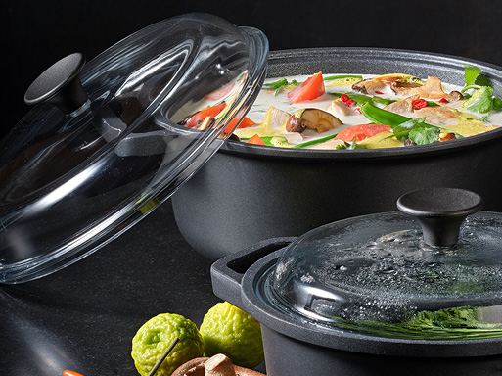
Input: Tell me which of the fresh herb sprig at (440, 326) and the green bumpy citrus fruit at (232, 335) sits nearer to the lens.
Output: The fresh herb sprig.
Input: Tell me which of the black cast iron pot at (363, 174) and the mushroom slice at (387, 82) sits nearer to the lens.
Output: The black cast iron pot.
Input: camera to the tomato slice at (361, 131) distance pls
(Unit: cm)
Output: Roughly 109.4 cm.
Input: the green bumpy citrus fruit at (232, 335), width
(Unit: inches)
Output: Roughly 1.8 in.
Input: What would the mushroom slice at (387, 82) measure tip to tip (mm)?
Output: Roughly 58 mm.
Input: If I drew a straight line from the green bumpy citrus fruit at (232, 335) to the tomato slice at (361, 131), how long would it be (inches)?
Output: Roughly 9.1 in.
